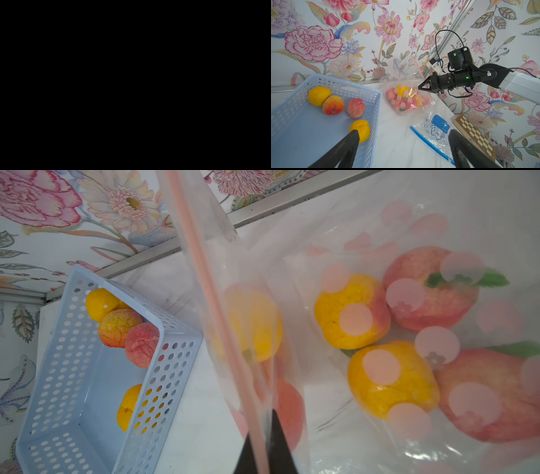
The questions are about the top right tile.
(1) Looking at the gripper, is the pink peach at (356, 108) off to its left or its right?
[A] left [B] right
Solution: A
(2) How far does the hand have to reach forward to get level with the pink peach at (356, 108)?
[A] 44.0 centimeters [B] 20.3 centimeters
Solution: B
